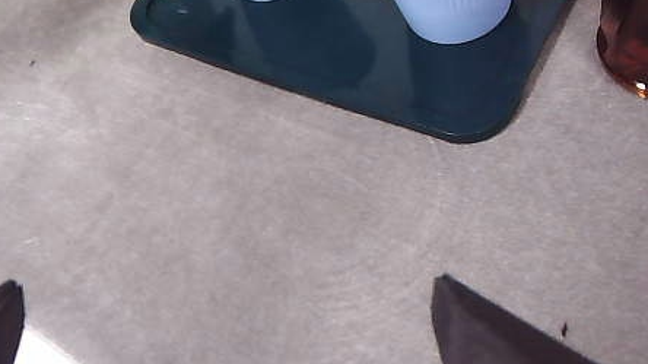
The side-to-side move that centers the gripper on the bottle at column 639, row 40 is eighteen centimetres right.
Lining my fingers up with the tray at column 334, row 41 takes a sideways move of six centimetres right.
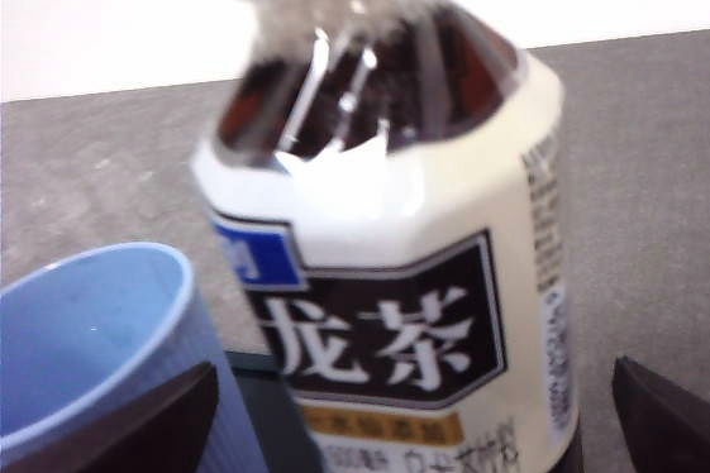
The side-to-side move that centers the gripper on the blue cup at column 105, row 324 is eleven centimetres left.
